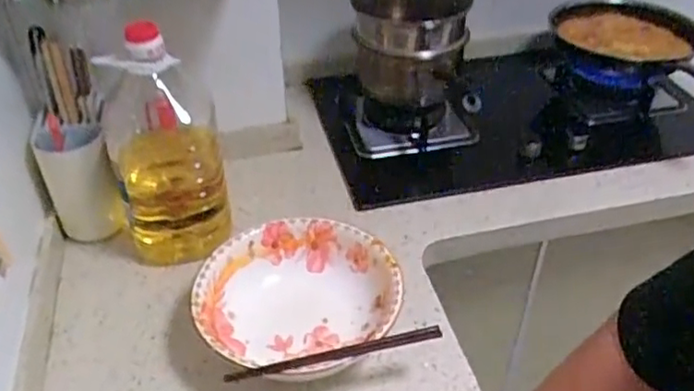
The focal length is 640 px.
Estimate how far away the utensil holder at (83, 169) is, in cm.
91.9
